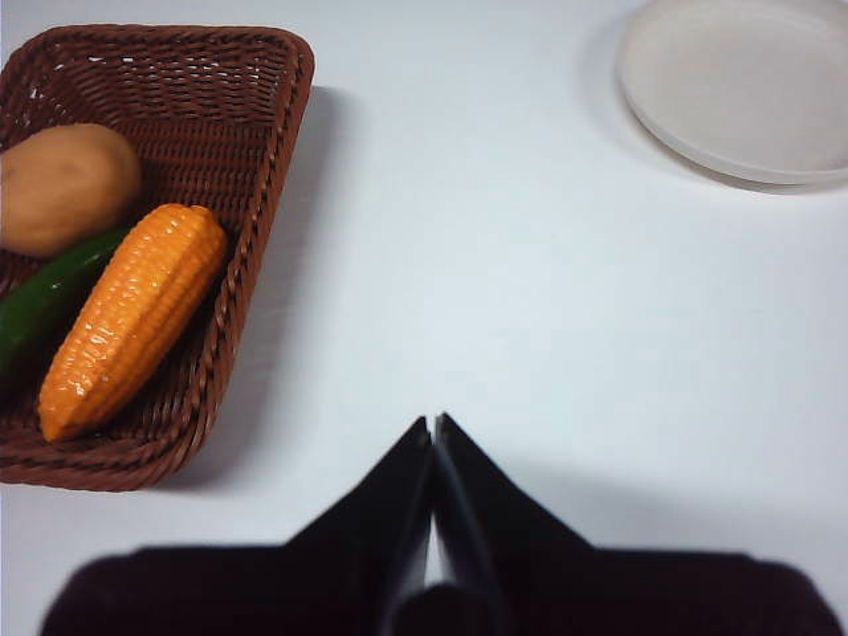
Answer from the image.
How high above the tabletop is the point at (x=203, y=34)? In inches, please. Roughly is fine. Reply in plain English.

The point at (x=203, y=34) is 3 in above the tabletop.

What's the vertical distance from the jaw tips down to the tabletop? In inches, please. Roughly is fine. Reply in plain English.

The tool tip's height over the tabletop is 7 in.

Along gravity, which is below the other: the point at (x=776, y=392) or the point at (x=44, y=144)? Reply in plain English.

The one that's lower is the point at (x=776, y=392).

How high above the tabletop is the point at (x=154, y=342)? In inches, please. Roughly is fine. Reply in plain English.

Relative to the tabletop, the height of the point at (x=154, y=342) is 2 in.

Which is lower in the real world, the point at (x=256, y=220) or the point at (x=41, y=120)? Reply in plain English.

Of the point at (x=256, y=220) and the point at (x=41, y=120), the point at (x=41, y=120) is lower.

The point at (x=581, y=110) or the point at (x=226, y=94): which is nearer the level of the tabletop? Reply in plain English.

The one that's lower is the point at (x=581, y=110).

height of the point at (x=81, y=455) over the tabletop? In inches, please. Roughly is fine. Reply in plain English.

Measured up from the tabletop, the point at (x=81, y=455) is at 2 in.

